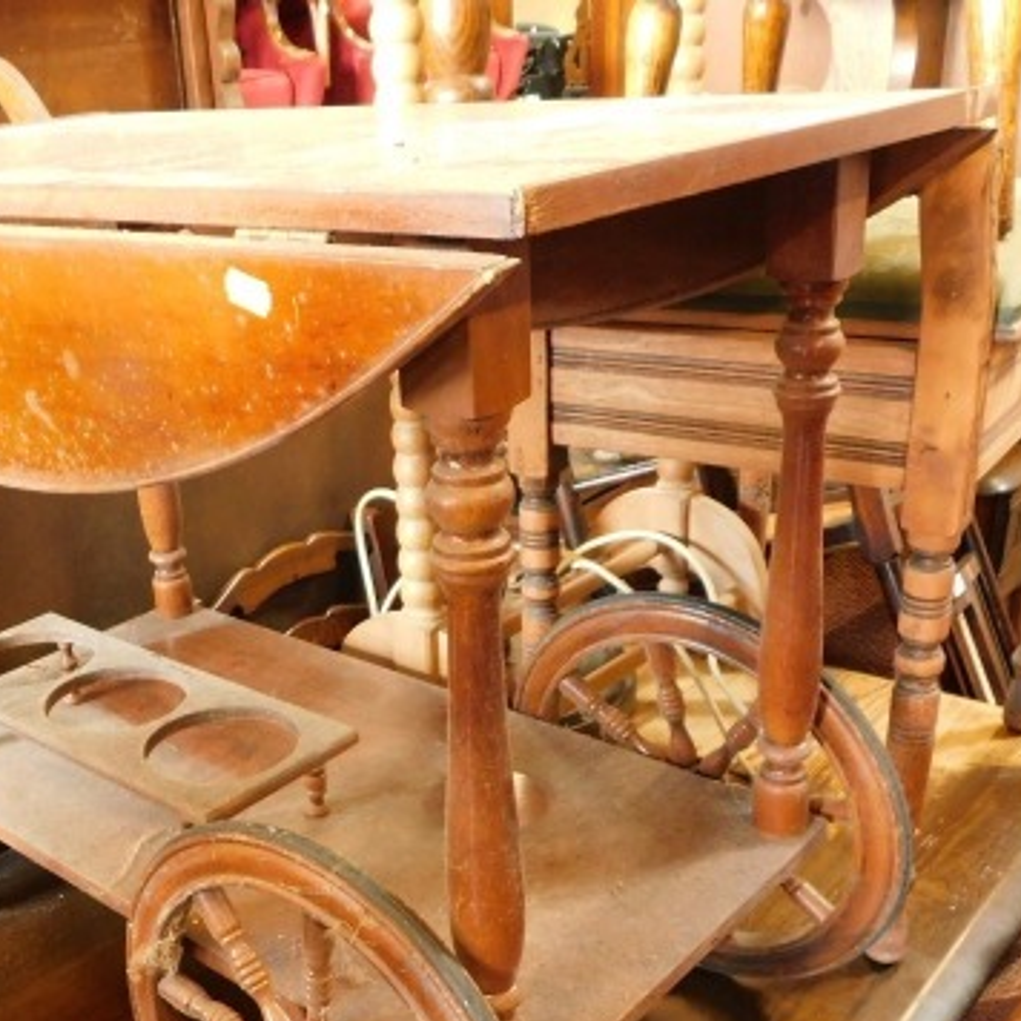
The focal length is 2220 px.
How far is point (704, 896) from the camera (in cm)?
146.2
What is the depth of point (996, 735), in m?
1.975
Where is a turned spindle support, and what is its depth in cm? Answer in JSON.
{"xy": [477, 629], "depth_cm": 118.6}
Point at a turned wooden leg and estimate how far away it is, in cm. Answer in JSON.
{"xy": [807, 411], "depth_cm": 141.9}
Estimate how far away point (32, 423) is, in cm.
126.2
